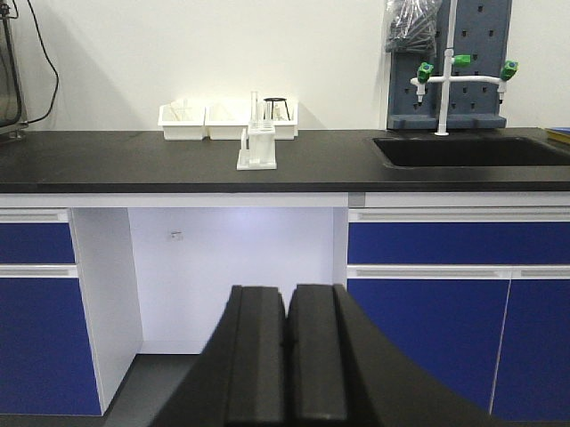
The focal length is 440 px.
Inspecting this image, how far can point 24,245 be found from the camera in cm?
107.0

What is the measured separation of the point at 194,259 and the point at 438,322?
76.8 centimetres

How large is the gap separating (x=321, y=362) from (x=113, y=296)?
135.5 cm

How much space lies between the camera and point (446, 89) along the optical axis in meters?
1.480

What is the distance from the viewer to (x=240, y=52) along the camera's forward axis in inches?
64.08

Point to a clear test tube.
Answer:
(254, 109)

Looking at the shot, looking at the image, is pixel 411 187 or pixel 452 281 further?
pixel 452 281

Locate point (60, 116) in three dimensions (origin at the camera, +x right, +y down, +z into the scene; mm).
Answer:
(-885, -331, 1723)

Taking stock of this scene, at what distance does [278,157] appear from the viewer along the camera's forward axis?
1235mm

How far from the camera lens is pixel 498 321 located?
3.600 feet

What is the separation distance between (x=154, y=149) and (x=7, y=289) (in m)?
0.549

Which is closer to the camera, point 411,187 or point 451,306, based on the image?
point 411,187

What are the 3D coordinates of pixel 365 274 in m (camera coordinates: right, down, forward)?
(0.190, 0.177, 1.067)

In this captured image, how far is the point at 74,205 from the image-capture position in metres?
1.025

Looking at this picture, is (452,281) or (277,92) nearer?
(452,281)

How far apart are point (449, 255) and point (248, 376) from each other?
1054 millimetres

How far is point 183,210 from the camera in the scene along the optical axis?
4.550 feet

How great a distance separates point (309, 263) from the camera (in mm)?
1429
